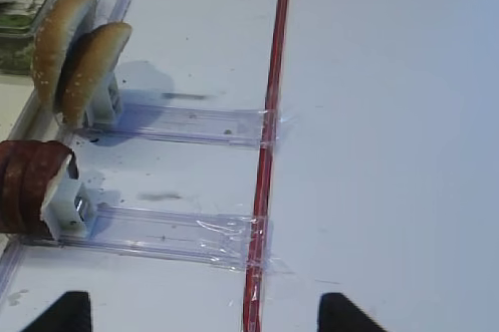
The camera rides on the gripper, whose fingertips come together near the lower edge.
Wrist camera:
**Question:** am I lined up on the red strip at 268,136 to within 0.04 m
Format: JSON
**Answer:** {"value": false}

**Question:** how far ahead of the gripper tips is the red strip at 268,136 along its axis
Use m. Format: JSON
**Answer:** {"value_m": 0.286}

